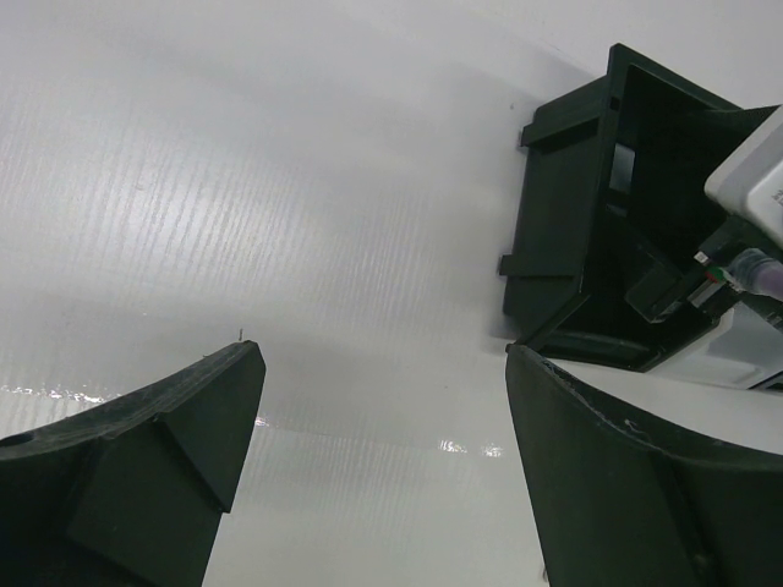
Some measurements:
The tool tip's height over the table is 5.2 in.
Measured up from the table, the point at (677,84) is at 3.0 in.
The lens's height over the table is 10.7 in.
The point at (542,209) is 1.2 in above the table.
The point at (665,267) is 4.7 in above the table.
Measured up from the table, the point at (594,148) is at 2.8 in.
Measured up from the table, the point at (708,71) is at 0.0 in.
